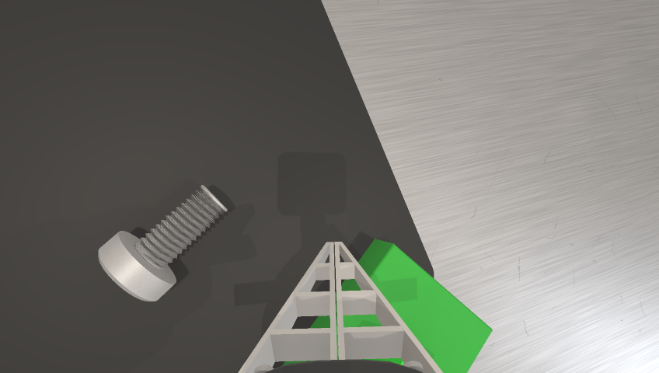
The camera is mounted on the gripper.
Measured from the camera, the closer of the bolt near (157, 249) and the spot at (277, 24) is the bolt near (157, 249).
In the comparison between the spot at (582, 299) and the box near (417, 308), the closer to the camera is the box near (417, 308).
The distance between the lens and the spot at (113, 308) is 8 in.
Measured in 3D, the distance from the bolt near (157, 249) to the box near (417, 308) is 6 in.
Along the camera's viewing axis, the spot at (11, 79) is 7 in out.
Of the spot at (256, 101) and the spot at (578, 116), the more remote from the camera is the spot at (578, 116).
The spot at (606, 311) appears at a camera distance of 12 in.
